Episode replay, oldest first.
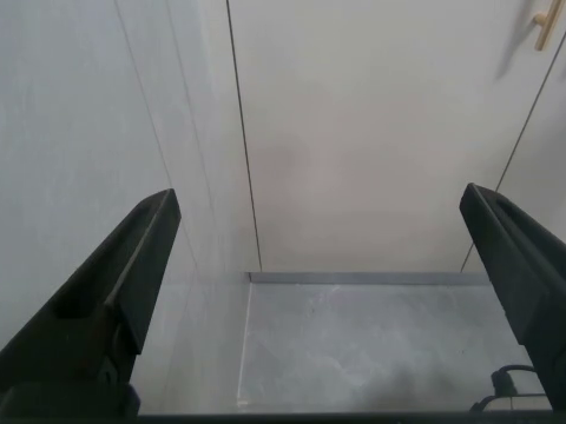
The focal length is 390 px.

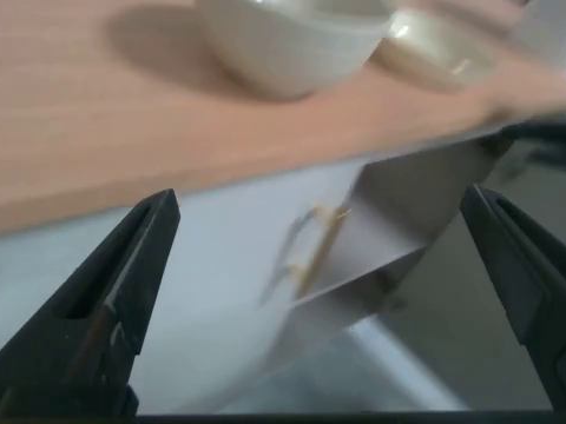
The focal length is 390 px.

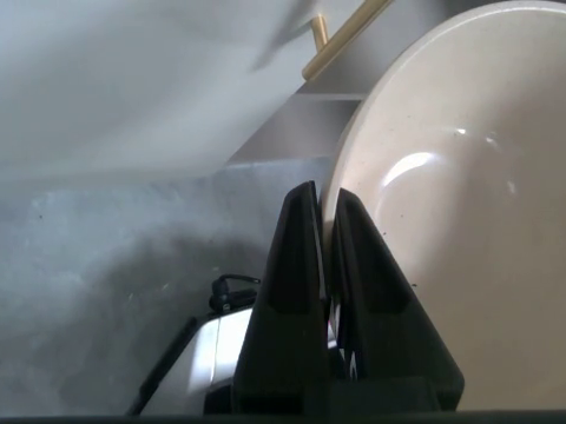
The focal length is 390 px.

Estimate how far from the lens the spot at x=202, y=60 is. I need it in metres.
0.278
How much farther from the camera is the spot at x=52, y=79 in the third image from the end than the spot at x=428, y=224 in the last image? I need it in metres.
0.028
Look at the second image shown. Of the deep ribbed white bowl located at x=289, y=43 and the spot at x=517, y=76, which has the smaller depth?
deep ribbed white bowl located at x=289, y=43
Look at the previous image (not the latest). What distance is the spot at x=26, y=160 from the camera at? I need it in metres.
0.190
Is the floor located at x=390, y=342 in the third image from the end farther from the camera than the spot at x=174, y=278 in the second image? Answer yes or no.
Yes
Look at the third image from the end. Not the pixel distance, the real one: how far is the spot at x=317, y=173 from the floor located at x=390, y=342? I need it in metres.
0.380
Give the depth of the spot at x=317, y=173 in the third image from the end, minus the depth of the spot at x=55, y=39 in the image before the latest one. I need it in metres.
0.394
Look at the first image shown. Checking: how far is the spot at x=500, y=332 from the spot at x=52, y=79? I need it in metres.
0.867
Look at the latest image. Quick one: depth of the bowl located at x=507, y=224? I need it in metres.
0.159
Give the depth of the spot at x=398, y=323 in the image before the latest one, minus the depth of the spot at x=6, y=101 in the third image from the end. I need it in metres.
0.769
